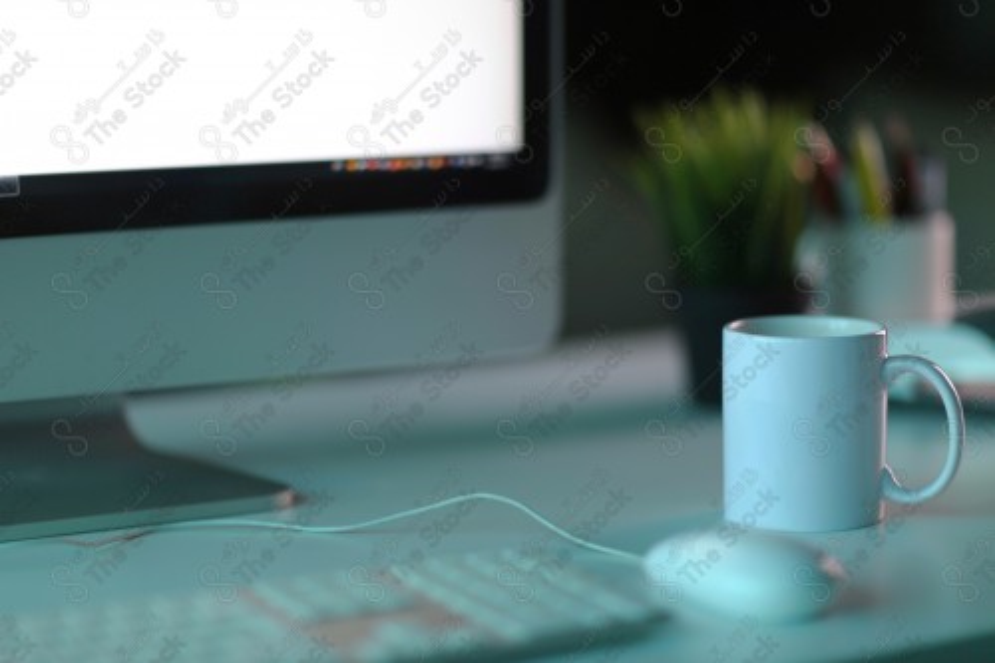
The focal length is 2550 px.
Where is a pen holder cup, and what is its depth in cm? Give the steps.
Location: (880, 267)
Endpoints: (798, 265), (954, 271)
Apparent size = sqrt((954 - 798)^2 + (271 - 265)^2) = 156 px
Actual size: about 10.1 cm
Distance = focal length * actual size / apparent size = 2550 * 10.1 / 156 = 165.1 cm
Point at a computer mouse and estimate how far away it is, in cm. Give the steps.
Location: (743, 574)
Endpoints: (643, 566), (844, 578)
Apparent size = sqrt((844 - 643)^2 + (578 - 566)^2) = 201 px
Actual size: about 9.0 cm
Distance = focal length * actual size / apparent size = 2550 * 9.0 / 201 = 114.2 cm
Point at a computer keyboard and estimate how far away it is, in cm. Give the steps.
Location: (357, 616)
Endpoints: (22, 634), (649, 604)
Apparent size = sqrt((649 - 22)^2 + (634 - 604)^2) = 628 px
Actual size: about 27.1 cm
Distance = focal length * actual size / apparent size = 2550 * 27.1 / 628 = 110.0 cm
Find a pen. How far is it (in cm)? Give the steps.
Location: (870, 172)
Endpoints: (862, 122), (878, 221)
Apparent size = sqrt((878 - 862)^2 + (221 - 122)^2) = 100 px
Actual size: about 6.6 cm
Distance = focal length * actual size / apparent size = 2550 * 6.6 / 100 = 168.3 cm
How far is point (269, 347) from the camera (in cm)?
136.1
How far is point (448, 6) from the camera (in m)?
1.39
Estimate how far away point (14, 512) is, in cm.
128.4
